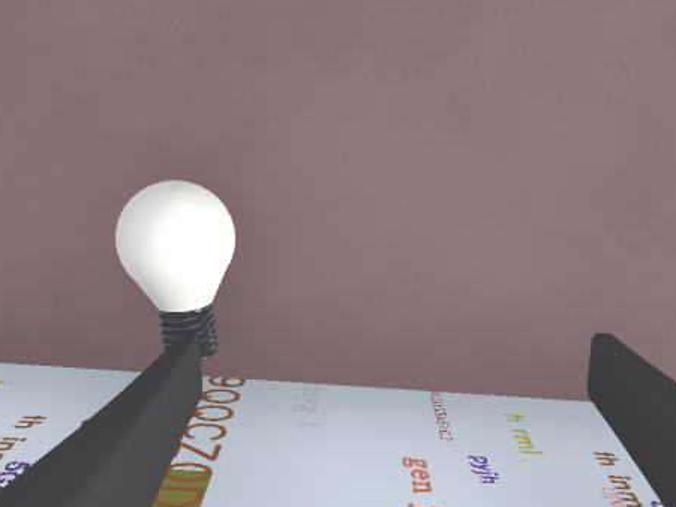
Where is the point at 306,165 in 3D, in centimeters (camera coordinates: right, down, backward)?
(-0.8, -2.3, -18.2)

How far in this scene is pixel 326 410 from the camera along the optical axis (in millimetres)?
181

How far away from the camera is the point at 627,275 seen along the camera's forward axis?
0.612 feet

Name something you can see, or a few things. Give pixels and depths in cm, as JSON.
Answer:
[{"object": "bulb", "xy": [177, 255], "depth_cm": 15.9}]

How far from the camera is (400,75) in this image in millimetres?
175

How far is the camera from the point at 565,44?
0.172 metres

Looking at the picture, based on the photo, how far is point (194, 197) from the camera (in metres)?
0.164

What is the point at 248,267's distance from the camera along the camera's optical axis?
0.189 m

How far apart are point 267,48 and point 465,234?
0.072m

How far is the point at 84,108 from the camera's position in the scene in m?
0.180

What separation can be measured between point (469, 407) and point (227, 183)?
9.1cm

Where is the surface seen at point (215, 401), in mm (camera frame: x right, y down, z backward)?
(-33, 40, -183)

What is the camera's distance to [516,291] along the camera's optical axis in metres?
0.189

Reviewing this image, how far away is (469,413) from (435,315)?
0.028 metres
